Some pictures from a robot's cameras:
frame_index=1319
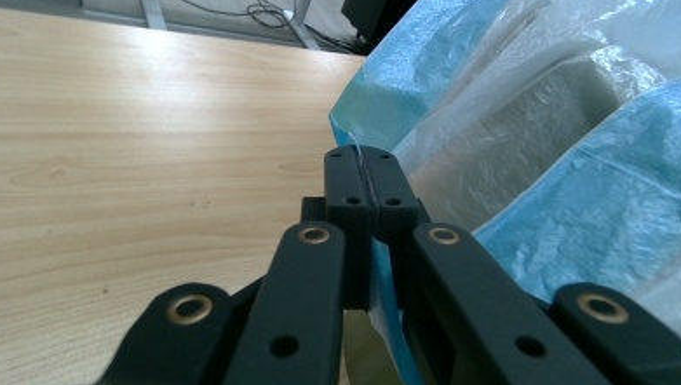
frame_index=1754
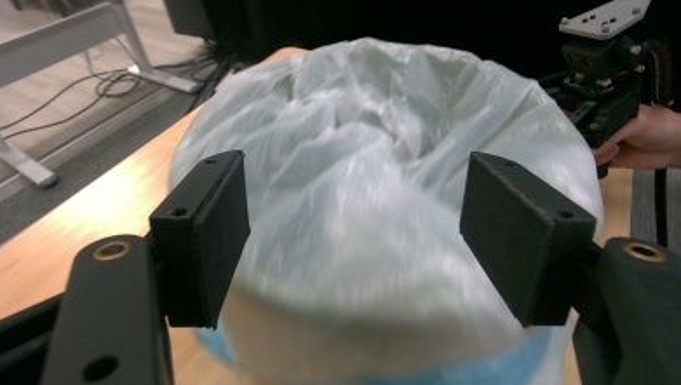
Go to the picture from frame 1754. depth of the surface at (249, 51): 1.911 m
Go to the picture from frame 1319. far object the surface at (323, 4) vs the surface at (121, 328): the surface at (323, 4)
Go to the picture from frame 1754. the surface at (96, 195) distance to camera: 0.472 m
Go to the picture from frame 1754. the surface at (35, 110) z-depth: 1.801 m
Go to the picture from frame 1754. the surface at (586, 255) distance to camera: 0.077 m
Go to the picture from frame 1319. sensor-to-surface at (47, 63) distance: 0.298 m
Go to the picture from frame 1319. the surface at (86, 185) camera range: 0.240 m
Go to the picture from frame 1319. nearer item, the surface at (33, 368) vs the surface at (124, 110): the surface at (33, 368)
